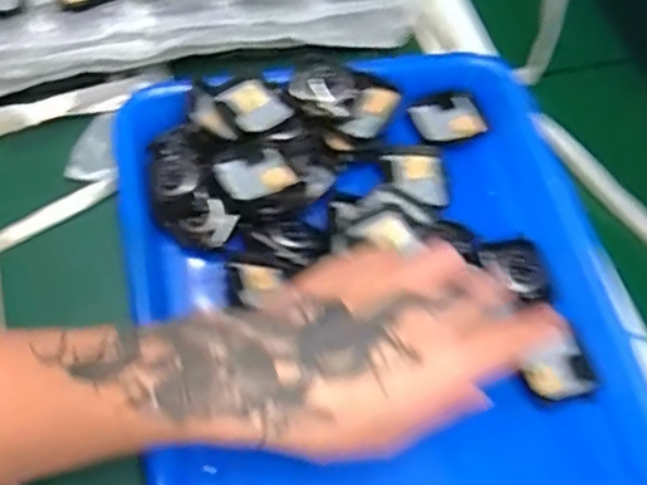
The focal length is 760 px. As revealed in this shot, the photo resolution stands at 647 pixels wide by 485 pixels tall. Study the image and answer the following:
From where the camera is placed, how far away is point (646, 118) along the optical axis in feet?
3.398

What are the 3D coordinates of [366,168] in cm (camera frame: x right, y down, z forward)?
(2.3, -4.4, 45.9)

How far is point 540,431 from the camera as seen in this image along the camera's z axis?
0.405 meters

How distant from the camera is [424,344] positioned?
32.0 cm

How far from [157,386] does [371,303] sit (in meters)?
0.096

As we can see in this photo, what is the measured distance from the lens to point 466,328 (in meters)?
0.335

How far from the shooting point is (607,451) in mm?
402

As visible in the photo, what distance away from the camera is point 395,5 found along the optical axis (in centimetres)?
48.5

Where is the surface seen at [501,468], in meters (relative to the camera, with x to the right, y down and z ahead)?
(0.086, 0.113, 0.395)

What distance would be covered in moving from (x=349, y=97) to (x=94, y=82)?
15.7cm

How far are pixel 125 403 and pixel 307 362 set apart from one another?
0.074 meters

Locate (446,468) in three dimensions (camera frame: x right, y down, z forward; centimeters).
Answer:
(5.9, 11.2, 39.1)

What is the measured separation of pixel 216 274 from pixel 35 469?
0.148 m

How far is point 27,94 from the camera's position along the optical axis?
1.469 ft

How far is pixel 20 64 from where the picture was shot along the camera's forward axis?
440 mm

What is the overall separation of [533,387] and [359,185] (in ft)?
0.479

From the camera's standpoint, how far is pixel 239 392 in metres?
0.295

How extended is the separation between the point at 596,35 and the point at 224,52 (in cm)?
68.7
